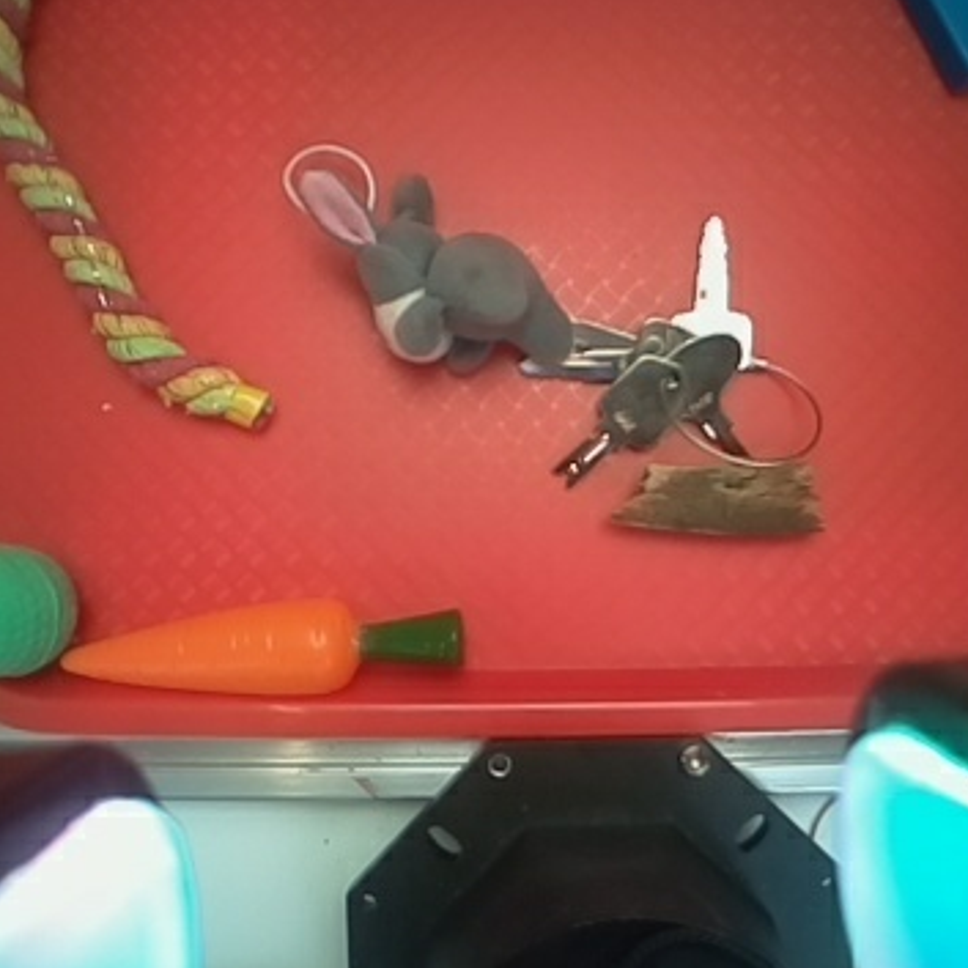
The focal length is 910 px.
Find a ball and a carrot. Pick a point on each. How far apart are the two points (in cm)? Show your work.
Ball: at (4, 610), depth: about 25.3 cm
Carrot: at (253, 645), depth: about 26.5 cm
Gap across the image: about 7.0 cm
Depth gap = 26.5 - 25.3 = 1.2 cm
Straight-line distance = sqrt(gap across the image^2 + depth gap^2) = sqrt(7.0^2 + 1.2^2) = 7.1 cm
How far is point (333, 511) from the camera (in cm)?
28.6
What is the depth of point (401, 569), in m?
0.285
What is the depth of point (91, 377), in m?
0.289
